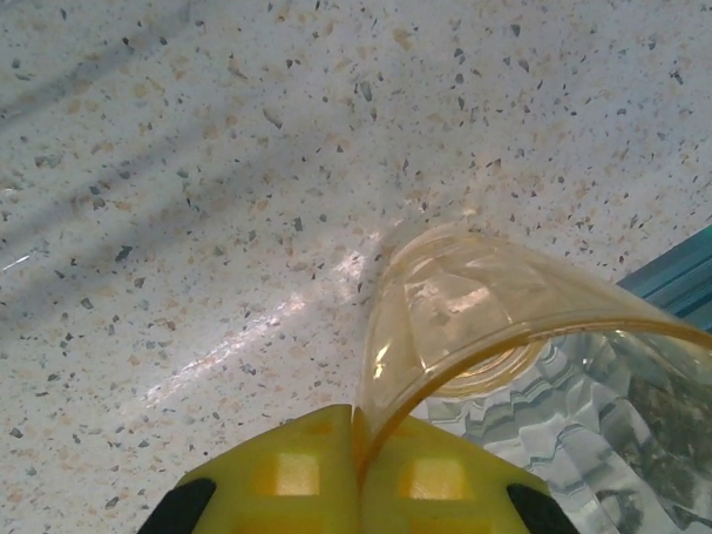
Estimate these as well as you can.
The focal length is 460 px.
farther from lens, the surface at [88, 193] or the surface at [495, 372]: The surface at [495, 372].
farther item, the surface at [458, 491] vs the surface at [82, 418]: The surface at [82, 418].
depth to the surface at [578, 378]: 0.150m.
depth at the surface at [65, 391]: 0.132m.
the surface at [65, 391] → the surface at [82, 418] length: 0.010m.
